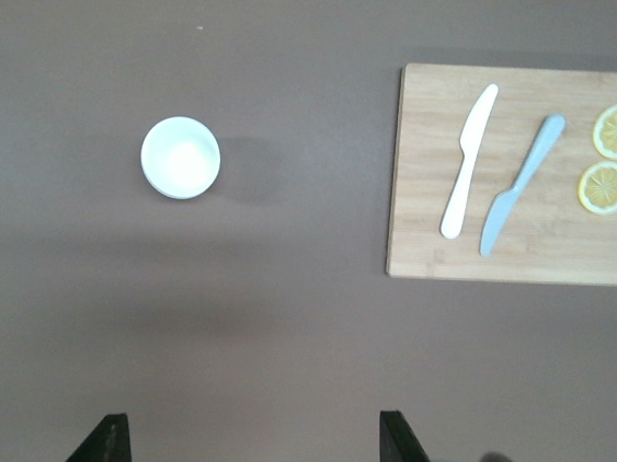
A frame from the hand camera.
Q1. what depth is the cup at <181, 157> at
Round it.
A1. 17 in, roughly.

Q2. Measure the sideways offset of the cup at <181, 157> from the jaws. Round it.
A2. Maybe 4 in left.

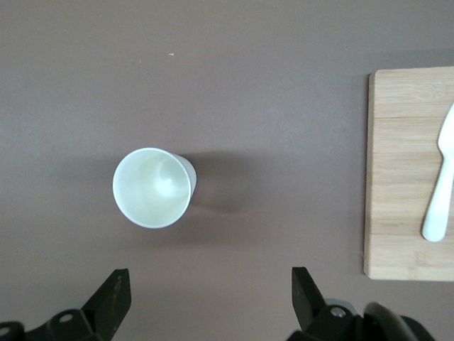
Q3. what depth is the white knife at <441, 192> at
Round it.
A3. 12 in, roughly.

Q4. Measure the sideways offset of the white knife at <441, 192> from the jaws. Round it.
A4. Maybe 10 in right.

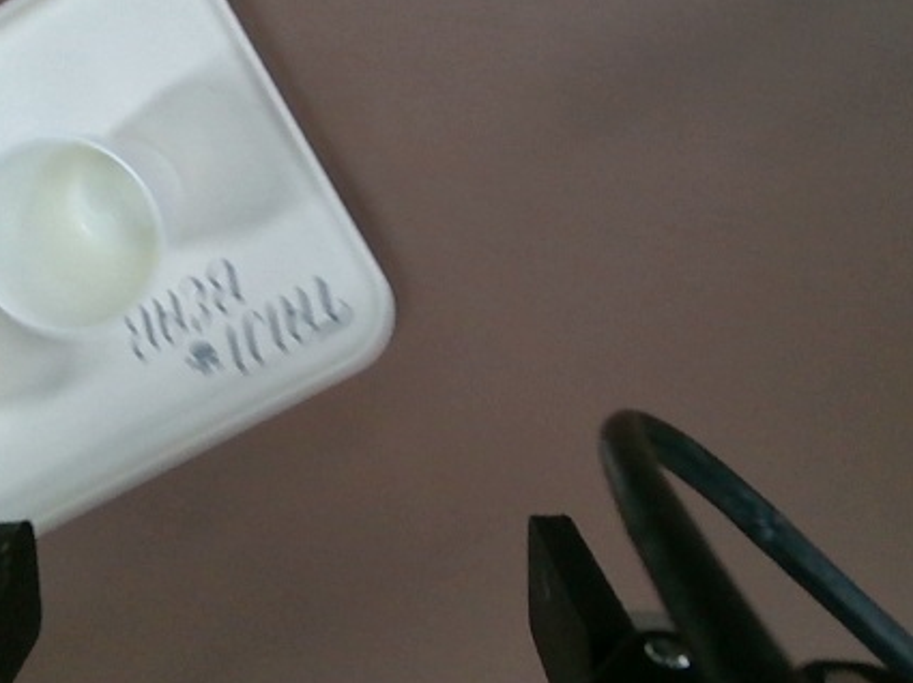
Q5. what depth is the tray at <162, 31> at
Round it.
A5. 15 in, roughly.

